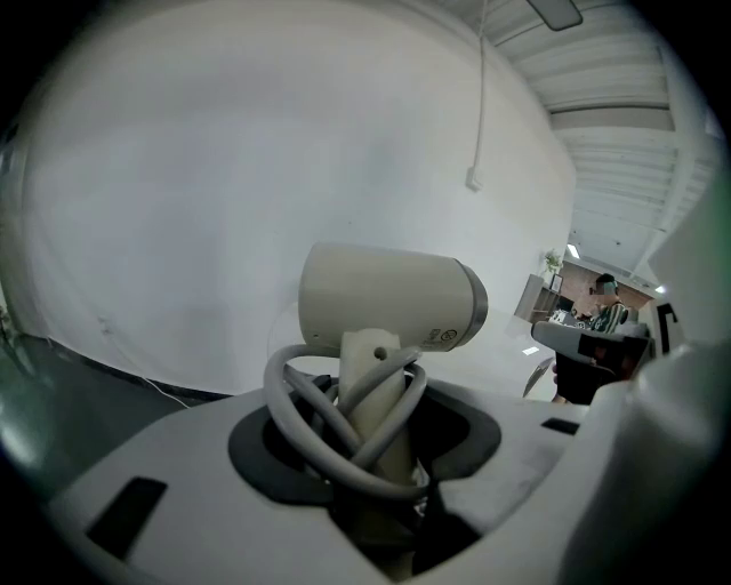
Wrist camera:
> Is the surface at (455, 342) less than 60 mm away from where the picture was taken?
No.
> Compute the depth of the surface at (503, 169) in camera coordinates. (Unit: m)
About 0.672 m.
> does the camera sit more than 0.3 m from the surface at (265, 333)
Yes.
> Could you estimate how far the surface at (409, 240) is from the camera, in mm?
About 672 mm.
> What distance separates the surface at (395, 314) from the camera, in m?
About 0.108 m.
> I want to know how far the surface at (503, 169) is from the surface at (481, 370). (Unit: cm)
About 103.7 cm.
